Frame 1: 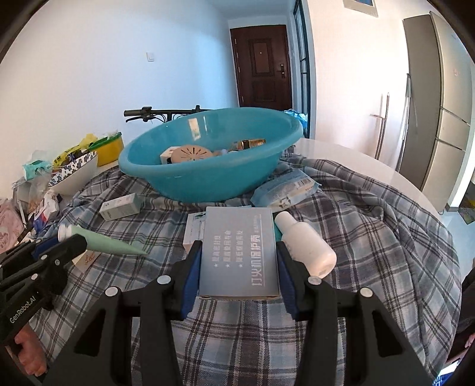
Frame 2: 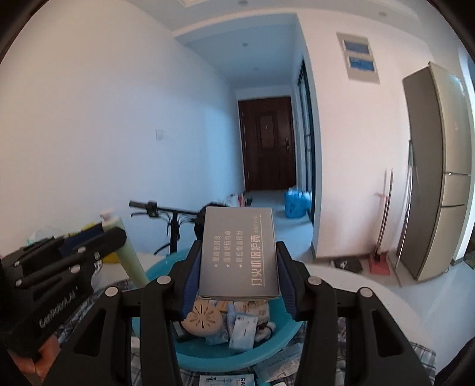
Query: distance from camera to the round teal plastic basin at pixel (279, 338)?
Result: Measured from the camera, the round teal plastic basin at pixel (279, 338) is 196 mm away.
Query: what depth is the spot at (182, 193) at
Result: The spot at (182, 193) is at a depth of 1722 mm.
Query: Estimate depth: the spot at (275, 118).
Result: Relative to the camera, the spot at (275, 118) sits at a depth of 3774 mm.
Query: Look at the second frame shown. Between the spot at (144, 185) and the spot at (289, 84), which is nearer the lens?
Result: The spot at (289, 84) and the spot at (144, 185) differ in depth, and the closer of them is the spot at (144, 185).
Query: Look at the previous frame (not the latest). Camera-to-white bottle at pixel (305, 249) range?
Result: Looking through the camera, the white bottle at pixel (305, 249) is about 157 mm away.
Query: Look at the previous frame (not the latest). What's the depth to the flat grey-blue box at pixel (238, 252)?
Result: The estimated depth of the flat grey-blue box at pixel (238, 252) from the camera is 109 mm.
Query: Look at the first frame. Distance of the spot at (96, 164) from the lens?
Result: The spot at (96, 164) is at a depth of 422 mm.
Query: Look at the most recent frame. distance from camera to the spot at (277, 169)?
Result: The camera sees the spot at (277, 169) at a depth of 4100 mm.
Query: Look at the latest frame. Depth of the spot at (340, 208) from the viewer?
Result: The spot at (340, 208) is at a depth of 1385 mm.
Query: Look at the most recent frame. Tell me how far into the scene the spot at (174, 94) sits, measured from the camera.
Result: Relative to the camera, the spot at (174, 94) sits at a depth of 1490 mm.
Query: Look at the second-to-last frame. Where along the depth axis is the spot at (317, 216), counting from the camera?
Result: The distance between the camera and the spot at (317, 216) comes out to 227 mm.
